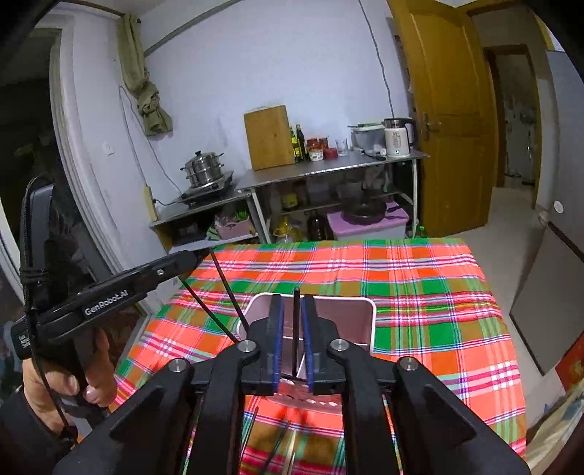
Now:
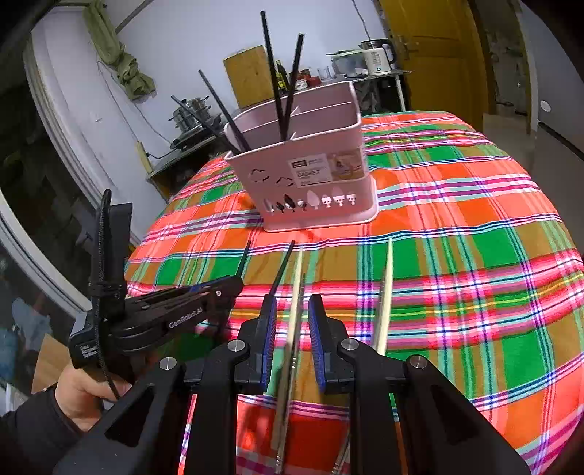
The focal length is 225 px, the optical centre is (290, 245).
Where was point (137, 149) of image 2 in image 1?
[144, 192]
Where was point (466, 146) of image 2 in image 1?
[468, 323]
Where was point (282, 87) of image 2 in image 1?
[298, 154]
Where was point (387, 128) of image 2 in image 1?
[399, 275]
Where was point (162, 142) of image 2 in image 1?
[172, 188]
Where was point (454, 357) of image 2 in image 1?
out of view
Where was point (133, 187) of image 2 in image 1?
[134, 234]
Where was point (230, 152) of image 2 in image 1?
hidden
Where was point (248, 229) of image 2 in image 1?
hidden
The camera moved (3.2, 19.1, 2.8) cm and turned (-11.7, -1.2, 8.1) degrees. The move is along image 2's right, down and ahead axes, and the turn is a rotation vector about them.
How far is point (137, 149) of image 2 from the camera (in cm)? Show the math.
Same point in image 1: (144, 192)
Lens distortion: too large to triangulate
Estimated depth ≈ 115.2 cm
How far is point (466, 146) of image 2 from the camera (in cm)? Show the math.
Same point in image 1: (468, 323)
Lens distortion: too large to triangulate
Estimated depth ≈ 25.3 cm
